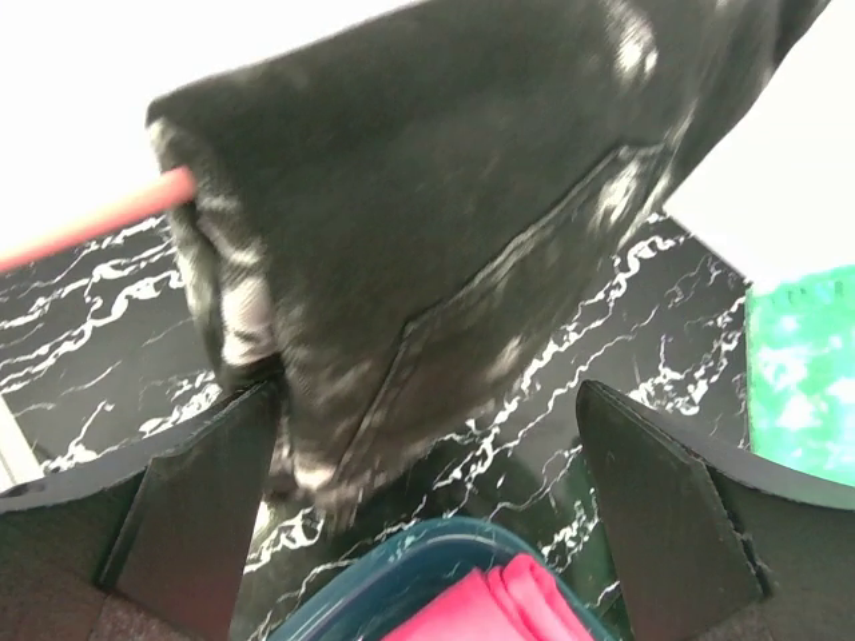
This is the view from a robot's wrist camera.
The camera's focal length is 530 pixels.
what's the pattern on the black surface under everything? white marble-like veins
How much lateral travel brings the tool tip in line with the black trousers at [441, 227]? 4 mm to the right.
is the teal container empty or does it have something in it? has pink cloth in it
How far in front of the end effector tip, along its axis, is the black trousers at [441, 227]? Approximately 9 mm.
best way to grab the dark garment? pinch a fold of the fabric
